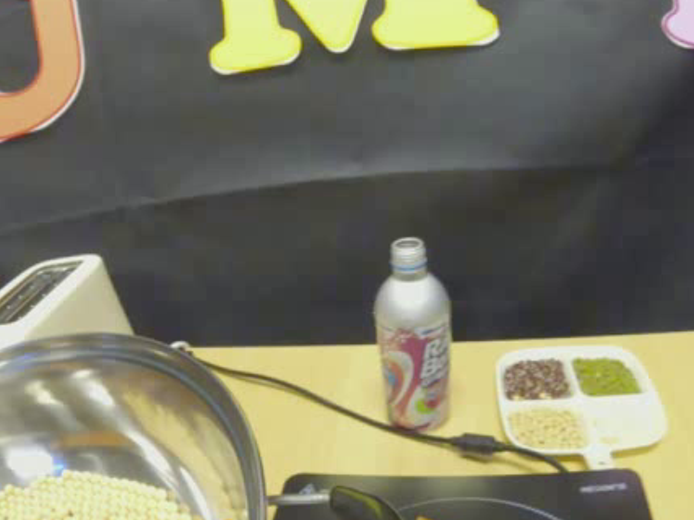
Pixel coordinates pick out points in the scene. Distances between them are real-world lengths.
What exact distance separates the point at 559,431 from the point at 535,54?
1.585 ft

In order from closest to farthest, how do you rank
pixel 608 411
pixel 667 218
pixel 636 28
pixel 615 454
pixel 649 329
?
pixel 615 454 → pixel 608 411 → pixel 636 28 → pixel 667 218 → pixel 649 329

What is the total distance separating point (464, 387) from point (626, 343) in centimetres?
21.8

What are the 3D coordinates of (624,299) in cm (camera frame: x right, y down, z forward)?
(39.7, 5.2, 66.9)

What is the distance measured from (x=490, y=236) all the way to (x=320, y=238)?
22.3cm

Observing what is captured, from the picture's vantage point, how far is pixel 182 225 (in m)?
0.698

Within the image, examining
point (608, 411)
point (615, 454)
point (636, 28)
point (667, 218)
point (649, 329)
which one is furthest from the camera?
point (649, 329)

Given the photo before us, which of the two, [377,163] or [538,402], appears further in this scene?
[377,163]

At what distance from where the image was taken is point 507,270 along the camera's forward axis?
2.241ft

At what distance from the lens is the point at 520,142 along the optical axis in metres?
0.614

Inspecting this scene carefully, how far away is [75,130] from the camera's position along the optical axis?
0.644 metres

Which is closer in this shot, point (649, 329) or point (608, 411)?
point (608, 411)

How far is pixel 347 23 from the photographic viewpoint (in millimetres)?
589

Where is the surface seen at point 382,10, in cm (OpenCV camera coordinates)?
(4.8, -35.1, 57.7)

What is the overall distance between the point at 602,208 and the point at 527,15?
0.967ft

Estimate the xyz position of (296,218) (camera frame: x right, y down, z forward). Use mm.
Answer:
(-66, -63, 688)

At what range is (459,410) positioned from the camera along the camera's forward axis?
0.497 metres

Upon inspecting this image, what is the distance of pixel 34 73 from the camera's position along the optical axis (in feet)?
1.993

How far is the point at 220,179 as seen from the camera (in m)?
0.675

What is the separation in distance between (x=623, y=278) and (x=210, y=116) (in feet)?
1.993

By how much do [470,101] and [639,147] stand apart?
228 mm

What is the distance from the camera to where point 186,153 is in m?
0.665
